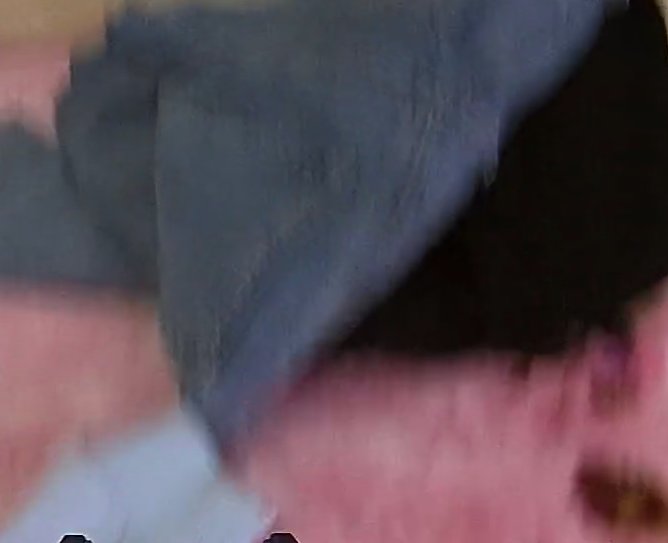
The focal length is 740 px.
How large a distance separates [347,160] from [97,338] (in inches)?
7.17

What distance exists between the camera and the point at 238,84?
0.381 metres

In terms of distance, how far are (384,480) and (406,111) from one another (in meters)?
0.167

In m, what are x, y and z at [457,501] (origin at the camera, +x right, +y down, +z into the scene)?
(0.059, 0.102, 0.329)

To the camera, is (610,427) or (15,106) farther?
(15,106)

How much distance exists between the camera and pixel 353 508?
32.8cm

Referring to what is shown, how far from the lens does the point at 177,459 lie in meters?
0.338

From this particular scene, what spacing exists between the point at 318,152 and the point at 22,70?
16.97 inches

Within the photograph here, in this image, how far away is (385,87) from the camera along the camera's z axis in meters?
0.336

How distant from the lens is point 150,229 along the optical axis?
0.430 meters

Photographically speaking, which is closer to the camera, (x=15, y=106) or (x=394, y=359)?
(x=394, y=359)

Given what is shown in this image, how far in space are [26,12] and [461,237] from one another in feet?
1.783

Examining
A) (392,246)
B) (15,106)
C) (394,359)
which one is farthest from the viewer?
(15,106)

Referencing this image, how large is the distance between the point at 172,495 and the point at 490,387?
0.547 feet

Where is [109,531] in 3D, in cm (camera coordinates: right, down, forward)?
(-9.8, 11.5, 30.8)

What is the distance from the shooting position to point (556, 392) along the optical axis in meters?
0.369

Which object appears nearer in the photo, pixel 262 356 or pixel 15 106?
pixel 262 356

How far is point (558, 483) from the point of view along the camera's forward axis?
1.094 feet

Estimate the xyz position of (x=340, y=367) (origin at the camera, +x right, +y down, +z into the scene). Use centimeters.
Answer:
(0.4, 4.9, 38.7)

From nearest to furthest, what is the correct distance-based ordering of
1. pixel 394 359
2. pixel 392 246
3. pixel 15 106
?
pixel 392 246
pixel 394 359
pixel 15 106

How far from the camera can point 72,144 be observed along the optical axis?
1.605ft

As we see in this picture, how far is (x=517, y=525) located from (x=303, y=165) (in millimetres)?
187

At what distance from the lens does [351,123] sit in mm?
335
